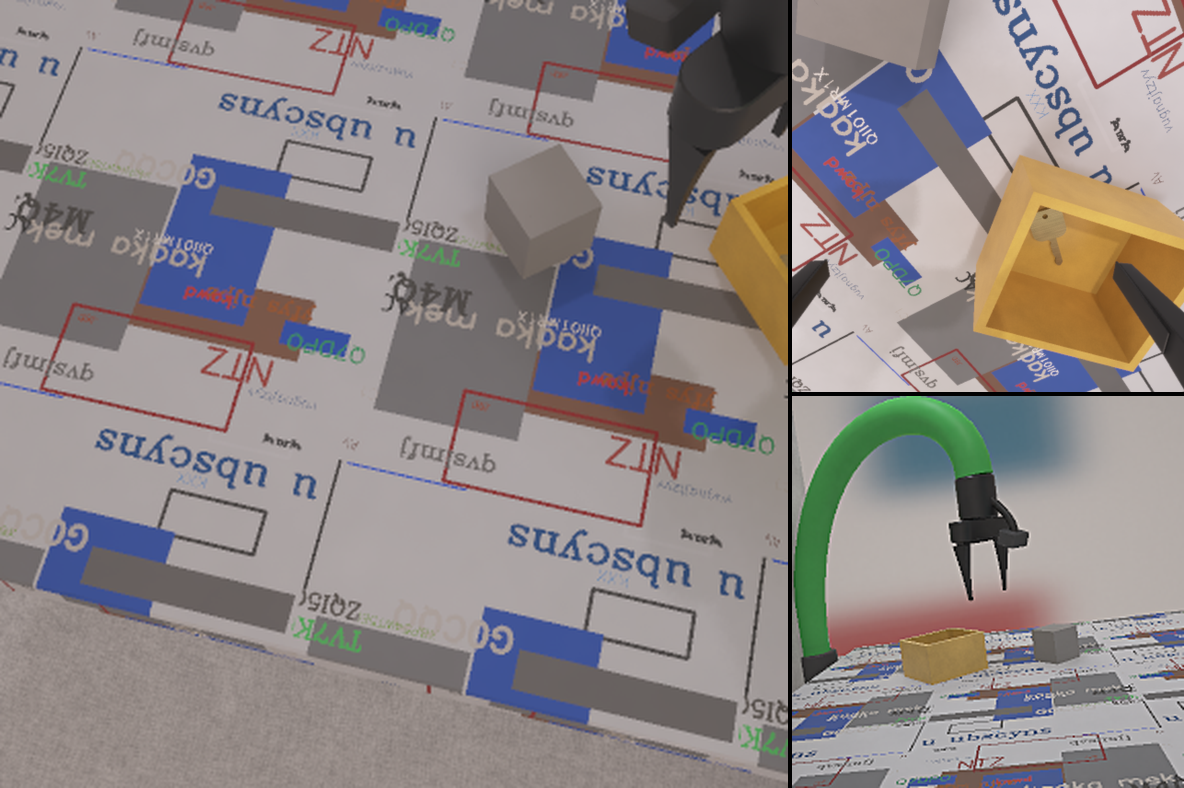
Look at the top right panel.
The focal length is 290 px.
(1) What is the remaining forward travel for the fingers to reach the block? Reply in plain English.
Solution: Looks like 6.4 centimeters.
(2) teleop check: sideways distance from claw to the bin? Reply in plain English.
Solution: Approximately 8.6 centimeters right.
(3) how far the key from gripper fingers
Reply in plain English.
Solution: Estimated at 13.5 centimeters.
